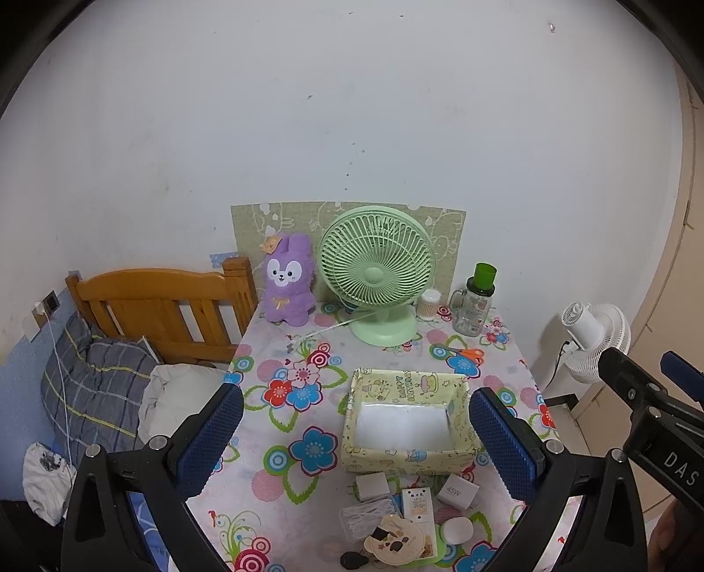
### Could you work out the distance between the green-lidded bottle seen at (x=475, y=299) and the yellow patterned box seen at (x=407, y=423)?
Around 33.0 centimetres.

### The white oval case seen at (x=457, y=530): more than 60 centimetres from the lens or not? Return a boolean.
False

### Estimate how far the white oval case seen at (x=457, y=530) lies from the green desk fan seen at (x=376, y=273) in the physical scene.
Around 44.7 centimetres.

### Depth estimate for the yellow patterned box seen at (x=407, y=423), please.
Around 45.3 centimetres.

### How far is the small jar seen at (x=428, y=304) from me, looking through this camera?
Around 67.8 centimetres.

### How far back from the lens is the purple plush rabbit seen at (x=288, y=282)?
Around 62.7 centimetres.

